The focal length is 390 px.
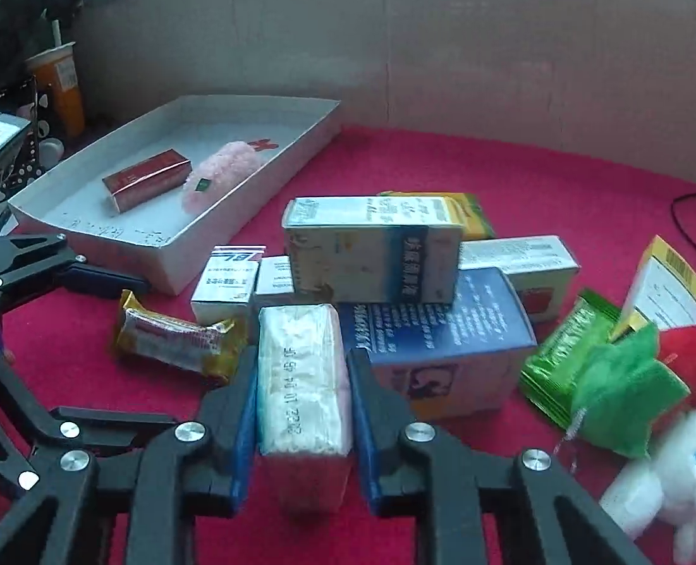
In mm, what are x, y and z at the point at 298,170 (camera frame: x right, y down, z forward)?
(-47, -108, 364)

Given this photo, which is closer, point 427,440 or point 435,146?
point 427,440

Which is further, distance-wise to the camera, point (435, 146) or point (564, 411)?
point (435, 146)

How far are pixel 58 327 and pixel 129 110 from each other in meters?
0.49

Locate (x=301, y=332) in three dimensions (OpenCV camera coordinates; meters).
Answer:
(-0.014, 0.015, 0.116)

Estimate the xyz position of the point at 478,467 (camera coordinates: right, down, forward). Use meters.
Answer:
(0.029, 0.040, 0.075)

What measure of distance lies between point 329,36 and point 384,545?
0.48m

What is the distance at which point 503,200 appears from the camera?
0.32 m

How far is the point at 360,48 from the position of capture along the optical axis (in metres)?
0.40

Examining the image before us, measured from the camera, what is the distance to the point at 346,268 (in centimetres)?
15.2

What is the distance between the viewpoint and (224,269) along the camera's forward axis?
213 millimetres

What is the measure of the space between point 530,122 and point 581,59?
0.11 metres

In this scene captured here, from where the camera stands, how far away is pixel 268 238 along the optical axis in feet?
0.94

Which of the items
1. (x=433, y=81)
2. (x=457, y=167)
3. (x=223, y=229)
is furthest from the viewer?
(x=433, y=81)

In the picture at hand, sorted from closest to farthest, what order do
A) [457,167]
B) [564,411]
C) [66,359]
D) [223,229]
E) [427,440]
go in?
[427,440], [564,411], [66,359], [223,229], [457,167]

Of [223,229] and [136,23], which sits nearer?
[223,229]

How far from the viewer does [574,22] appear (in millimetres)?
306

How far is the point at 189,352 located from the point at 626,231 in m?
0.35

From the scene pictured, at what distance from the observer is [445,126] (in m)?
0.44

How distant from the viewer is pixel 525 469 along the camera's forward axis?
68 millimetres

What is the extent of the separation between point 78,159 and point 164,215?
0.575ft

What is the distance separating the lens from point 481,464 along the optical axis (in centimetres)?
7.6

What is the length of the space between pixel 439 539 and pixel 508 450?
12.7 centimetres
